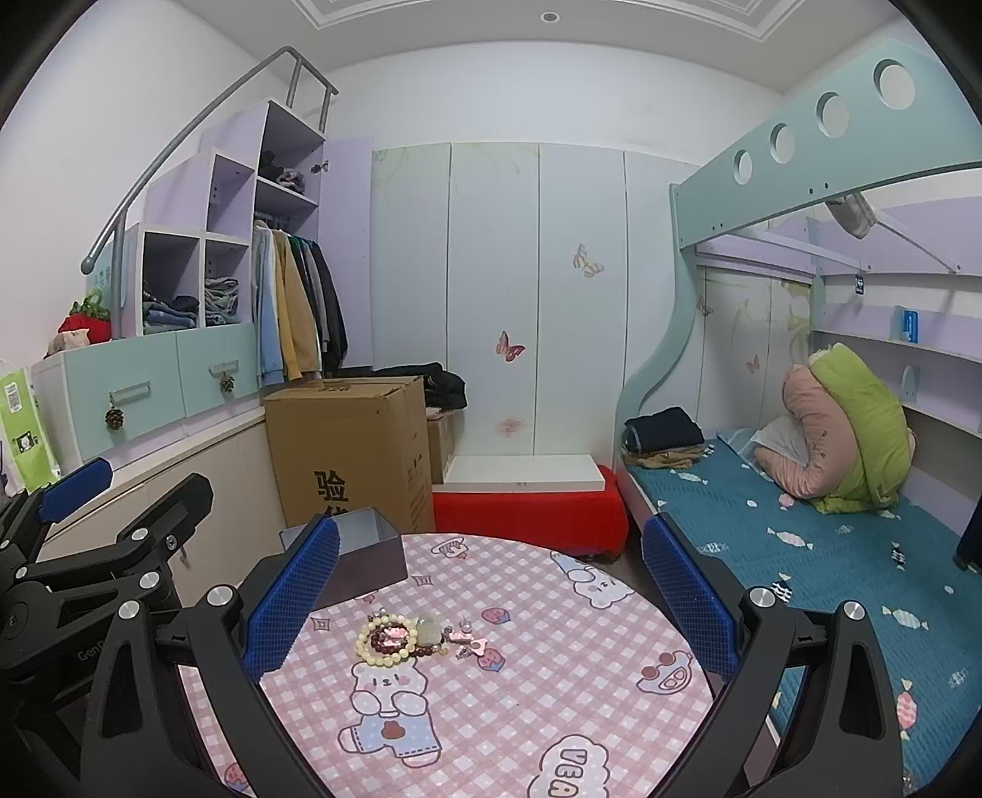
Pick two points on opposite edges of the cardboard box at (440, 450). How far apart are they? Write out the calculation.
True size ≈ 26.9 cm
Endpoints: (440, 484), (441, 415)
Apparent size = √((441 − 440)² + (484 − 415)²) = 69 px
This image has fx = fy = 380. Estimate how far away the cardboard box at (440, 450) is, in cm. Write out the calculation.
Distance = focal length × true size ÷ apparent size = 380 × 26.9 ÷ 69 = 148.1 cm
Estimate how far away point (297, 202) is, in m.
1.315
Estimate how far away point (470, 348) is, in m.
1.656
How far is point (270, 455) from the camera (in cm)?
106.4
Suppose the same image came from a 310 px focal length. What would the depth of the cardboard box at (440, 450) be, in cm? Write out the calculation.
Distance = focal length × true size ÷ apparent size = 310 × 26.9 ÷ 69 = 120.9 cm
